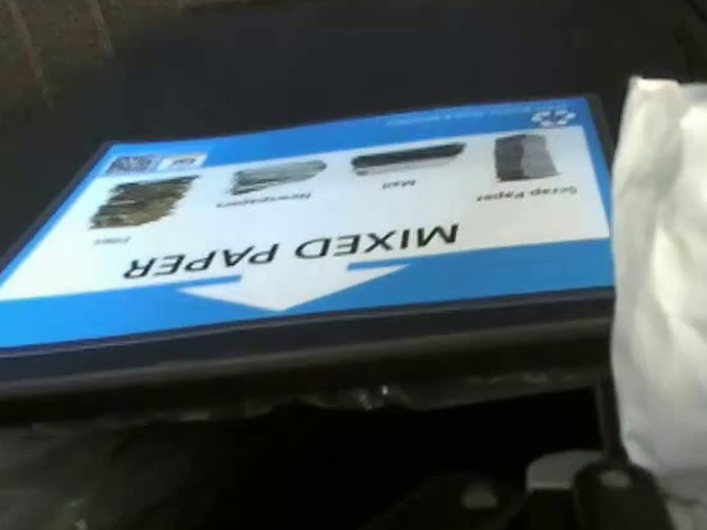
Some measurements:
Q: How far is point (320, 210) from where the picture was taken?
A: 45.0cm
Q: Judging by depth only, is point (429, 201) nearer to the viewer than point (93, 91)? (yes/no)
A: yes
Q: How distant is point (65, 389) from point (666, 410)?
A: 28.6cm
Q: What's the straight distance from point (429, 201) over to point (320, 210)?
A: 5.2cm
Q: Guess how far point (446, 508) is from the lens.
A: 11.6cm
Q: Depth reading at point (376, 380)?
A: 34.7cm
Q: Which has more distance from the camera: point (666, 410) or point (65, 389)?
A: point (65, 389)
